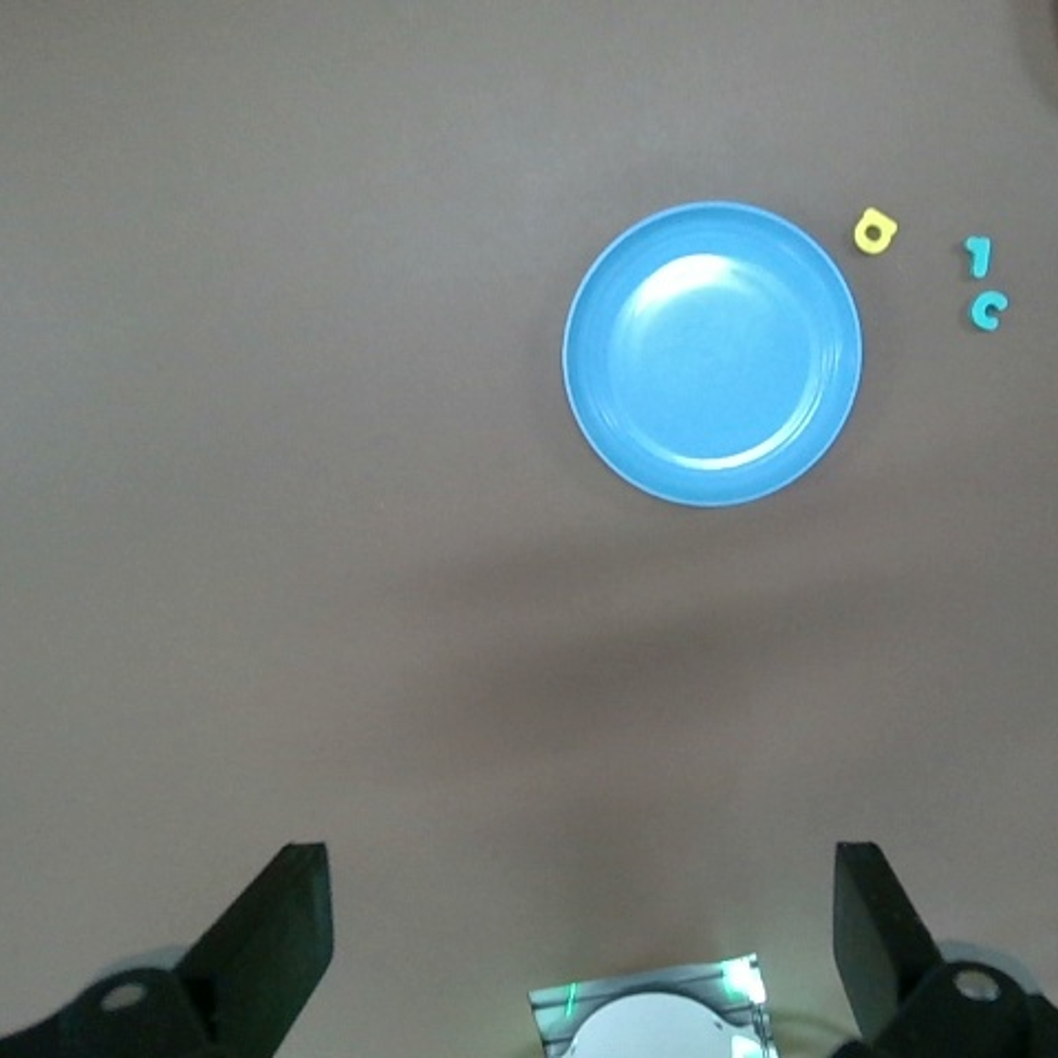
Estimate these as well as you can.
Test: the blue plate at (713,336) width greater than 150mm? Format: JSON
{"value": true}
What's the distance to the blue plate at (713,336) from the camera position in millimeters? Format: JSON
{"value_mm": 579}
